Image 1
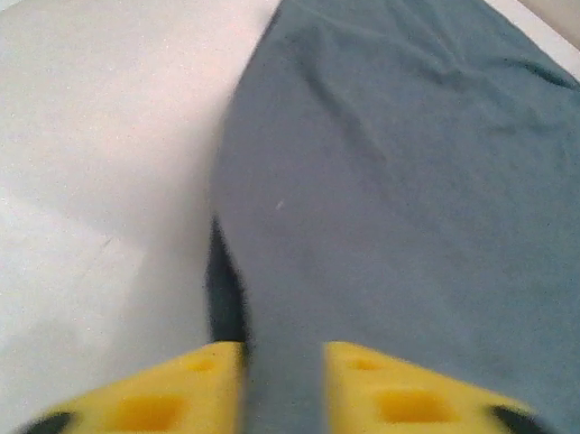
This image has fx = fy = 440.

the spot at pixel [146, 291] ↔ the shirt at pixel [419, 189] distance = 20.9 cm
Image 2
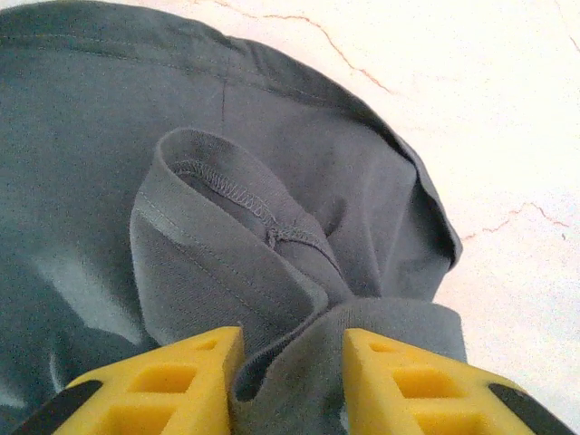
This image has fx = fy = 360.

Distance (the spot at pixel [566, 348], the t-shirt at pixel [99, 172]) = 39.5 cm
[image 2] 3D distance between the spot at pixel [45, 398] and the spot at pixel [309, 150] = 14.9 cm
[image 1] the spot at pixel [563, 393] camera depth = 34.8 cm
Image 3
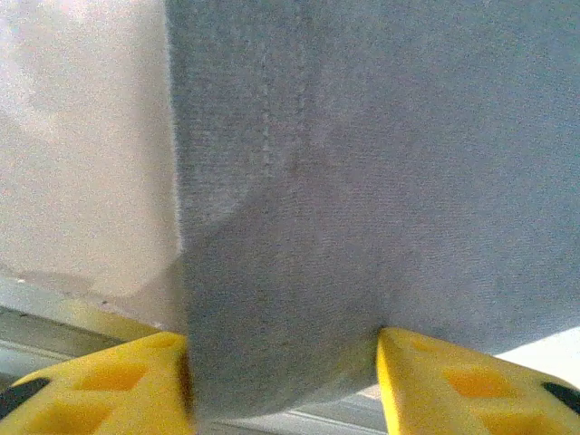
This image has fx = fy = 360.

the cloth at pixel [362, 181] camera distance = 7.7 cm
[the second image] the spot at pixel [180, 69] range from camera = 16.4 cm
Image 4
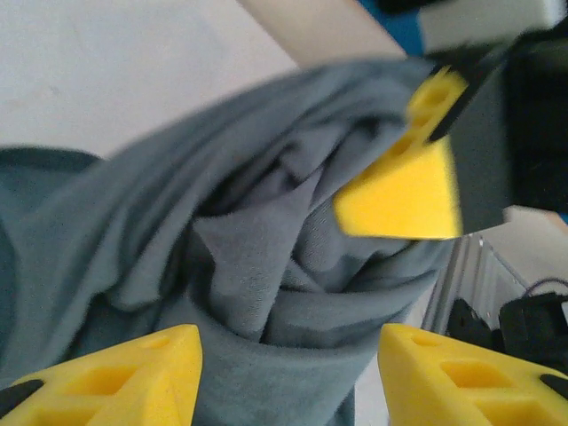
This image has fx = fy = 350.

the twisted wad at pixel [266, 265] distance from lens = 11.4 cm
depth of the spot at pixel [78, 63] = 37.1 cm
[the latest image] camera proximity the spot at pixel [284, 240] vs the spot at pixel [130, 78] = The spot at pixel [284, 240]
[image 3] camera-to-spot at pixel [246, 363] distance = 7.7 cm
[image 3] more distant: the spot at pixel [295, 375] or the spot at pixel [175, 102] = The spot at pixel [295, 375]
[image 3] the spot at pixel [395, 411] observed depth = 7.8 cm
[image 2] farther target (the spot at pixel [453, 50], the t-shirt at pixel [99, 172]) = The spot at pixel [453, 50]
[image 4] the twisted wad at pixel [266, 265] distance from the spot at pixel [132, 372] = 5.3 cm
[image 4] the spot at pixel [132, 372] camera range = 7.0 cm
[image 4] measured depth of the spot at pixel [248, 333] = 12.5 cm
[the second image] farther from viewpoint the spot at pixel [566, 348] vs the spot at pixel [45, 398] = The spot at pixel [566, 348]
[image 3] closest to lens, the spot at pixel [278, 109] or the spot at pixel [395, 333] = The spot at pixel [278, 109]
